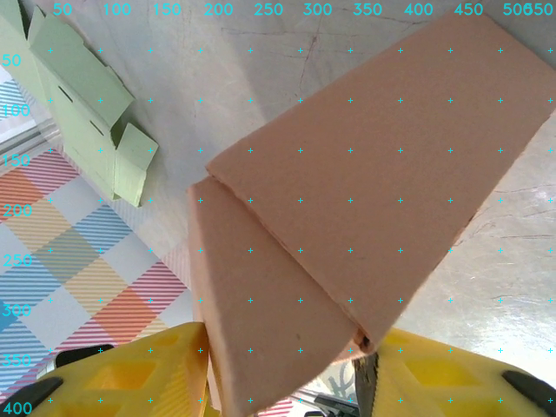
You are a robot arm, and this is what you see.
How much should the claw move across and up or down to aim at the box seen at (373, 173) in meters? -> 0.022 m right, 0.045 m up
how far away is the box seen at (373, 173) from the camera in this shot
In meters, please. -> 0.080 m
